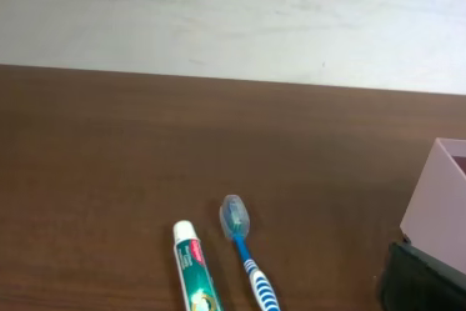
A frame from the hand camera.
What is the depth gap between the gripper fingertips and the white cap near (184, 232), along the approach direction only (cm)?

17.1 cm.

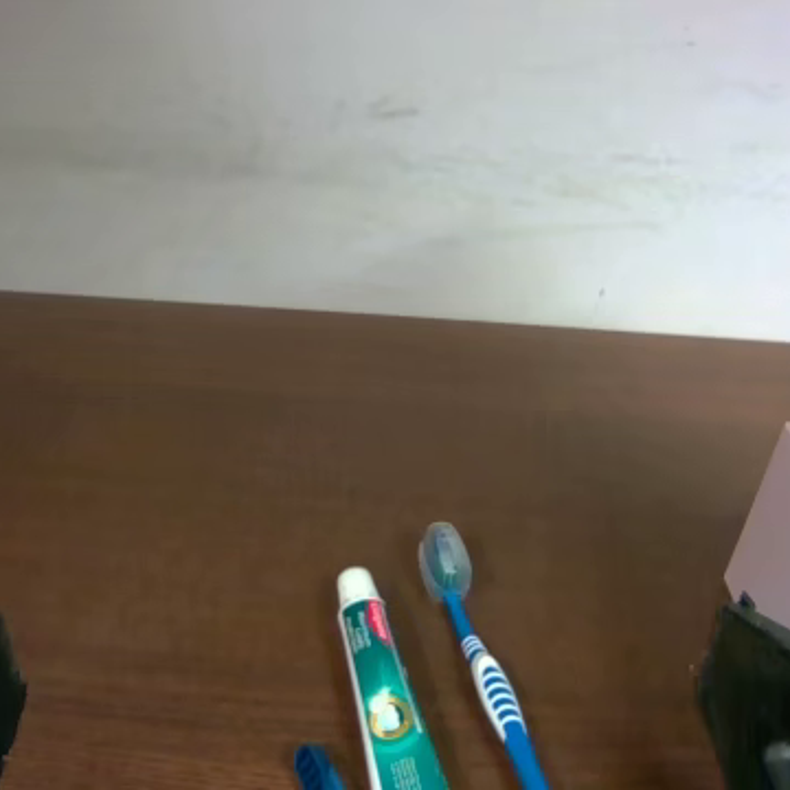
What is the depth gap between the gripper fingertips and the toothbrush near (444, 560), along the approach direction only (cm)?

19.2 cm.

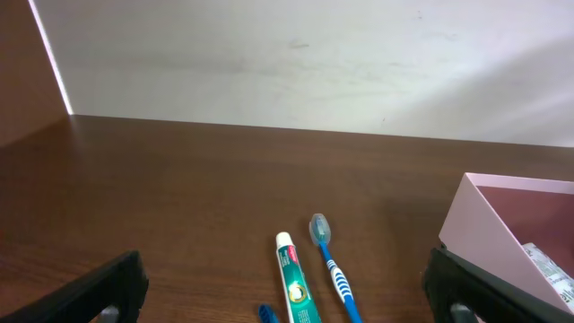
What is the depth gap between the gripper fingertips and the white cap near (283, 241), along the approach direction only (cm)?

16.9 cm.

